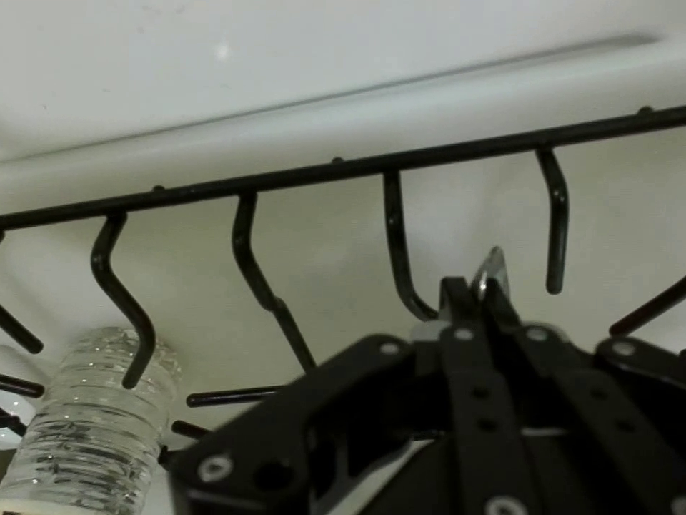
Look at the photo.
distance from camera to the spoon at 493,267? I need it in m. 0.169 m.
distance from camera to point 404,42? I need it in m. 0.188 m.
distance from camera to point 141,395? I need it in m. 0.272 m.
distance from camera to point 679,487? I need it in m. 0.070 m.
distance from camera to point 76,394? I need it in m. 0.262 m.
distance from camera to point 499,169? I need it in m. 0.216 m.
